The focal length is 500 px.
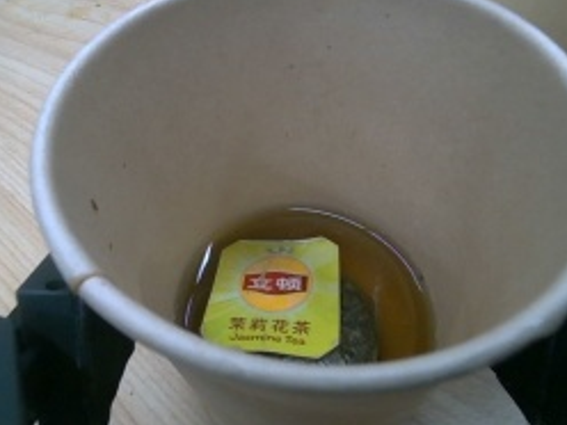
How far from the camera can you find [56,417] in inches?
2.70

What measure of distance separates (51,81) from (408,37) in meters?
0.170

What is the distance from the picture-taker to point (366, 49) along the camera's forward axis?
0.281 feet

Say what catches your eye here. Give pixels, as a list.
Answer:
- cup [325,202]

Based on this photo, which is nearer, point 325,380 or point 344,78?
point 325,380

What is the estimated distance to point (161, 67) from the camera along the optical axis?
78 millimetres

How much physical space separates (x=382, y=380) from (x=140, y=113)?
0.182 ft

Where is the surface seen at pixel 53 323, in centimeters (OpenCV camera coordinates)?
(-3.0, 1.4, 6.3)

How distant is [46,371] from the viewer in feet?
0.216

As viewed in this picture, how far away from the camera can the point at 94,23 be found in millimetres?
227

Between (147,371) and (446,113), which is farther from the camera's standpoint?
(147,371)

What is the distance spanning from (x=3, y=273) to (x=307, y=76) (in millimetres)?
114

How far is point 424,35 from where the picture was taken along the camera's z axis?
0.080m

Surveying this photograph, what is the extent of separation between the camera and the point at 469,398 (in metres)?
0.130

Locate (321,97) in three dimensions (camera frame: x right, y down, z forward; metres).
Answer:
(0.007, -0.022, 0.093)

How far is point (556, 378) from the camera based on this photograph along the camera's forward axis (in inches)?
2.71

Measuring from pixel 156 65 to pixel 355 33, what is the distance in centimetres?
3.4

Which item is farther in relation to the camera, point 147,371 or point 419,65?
point 147,371
